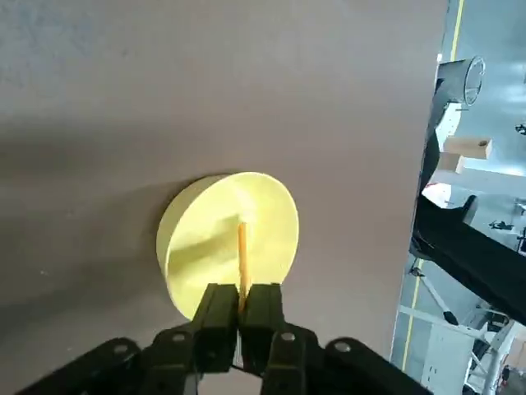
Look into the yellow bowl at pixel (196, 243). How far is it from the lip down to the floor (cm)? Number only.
4
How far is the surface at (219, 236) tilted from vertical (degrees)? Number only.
88
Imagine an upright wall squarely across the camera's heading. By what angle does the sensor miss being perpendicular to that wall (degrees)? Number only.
43
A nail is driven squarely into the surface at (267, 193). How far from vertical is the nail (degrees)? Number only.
73
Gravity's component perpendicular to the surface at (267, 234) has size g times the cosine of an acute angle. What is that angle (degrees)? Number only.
72
